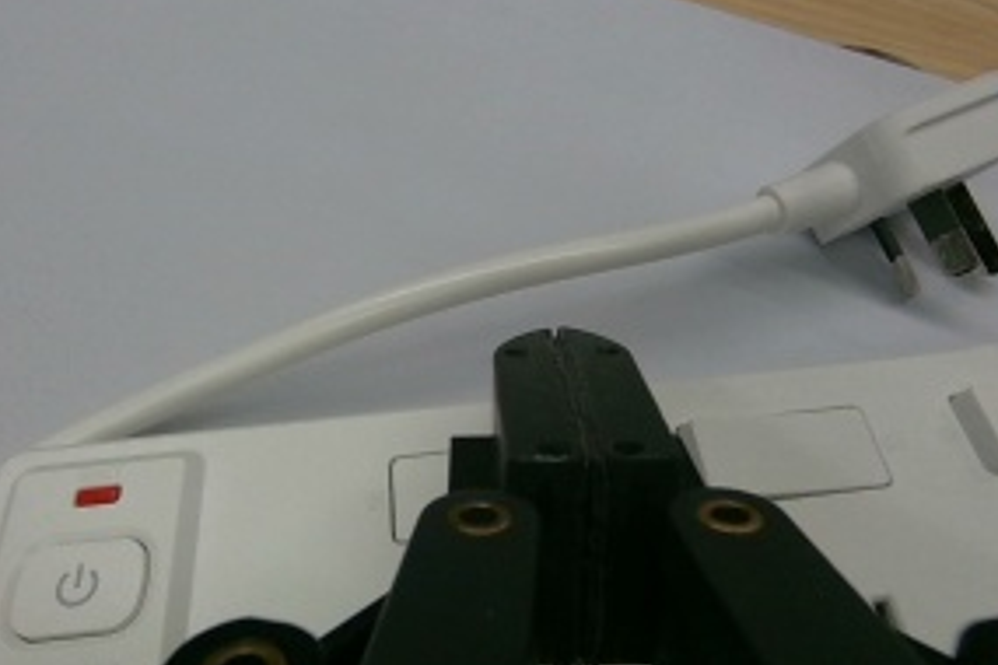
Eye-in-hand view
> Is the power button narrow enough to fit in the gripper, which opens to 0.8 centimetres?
no
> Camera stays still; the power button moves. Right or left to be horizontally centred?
right
